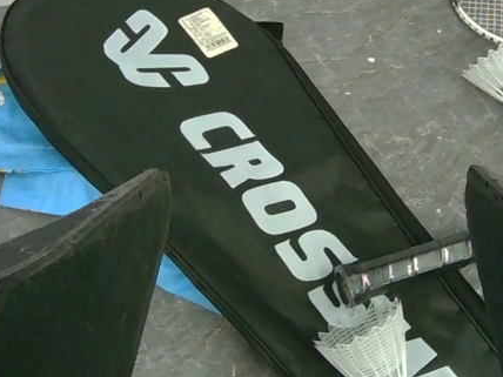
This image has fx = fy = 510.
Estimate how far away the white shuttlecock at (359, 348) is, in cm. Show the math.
True size ≈ 5.6 cm
Edge pixels: (319, 351), (405, 345)
Size in the image = √((405 − 319)² + (351 − 345)²) = 86 px
Distance from the camera = focal length × true size ÷ size in the image = 510 × 5.6 ÷ 86 = 33.2 cm
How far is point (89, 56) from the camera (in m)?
0.44
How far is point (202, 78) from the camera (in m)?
0.46
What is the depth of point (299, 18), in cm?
56.5
